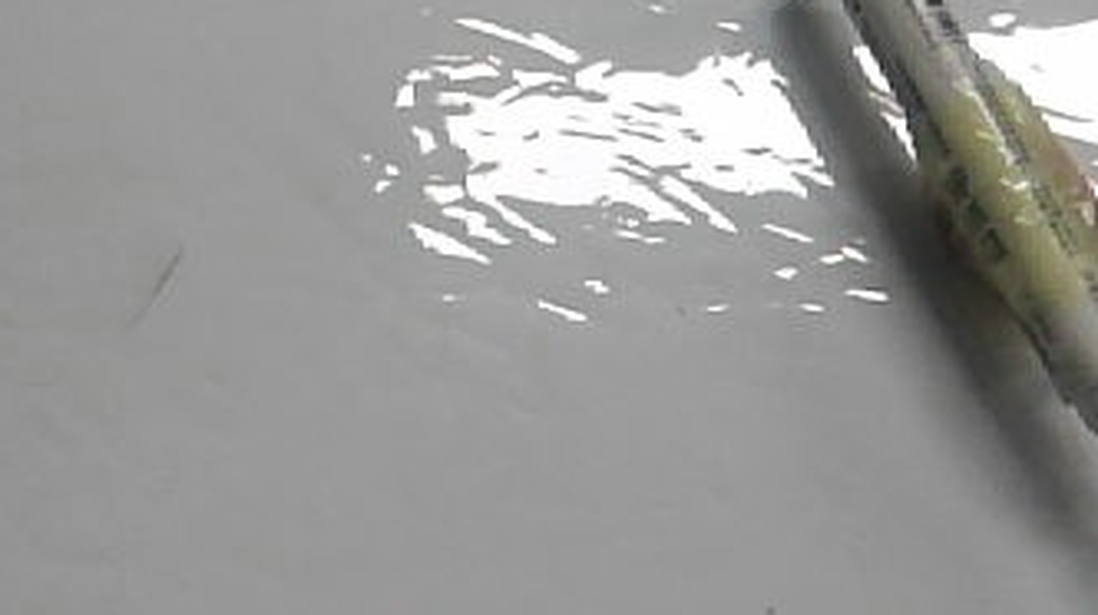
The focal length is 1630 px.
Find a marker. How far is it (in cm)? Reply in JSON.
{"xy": [1016, 203], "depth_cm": 27.4}
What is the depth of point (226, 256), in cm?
26.3
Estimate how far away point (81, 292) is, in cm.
25.8
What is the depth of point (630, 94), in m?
0.284
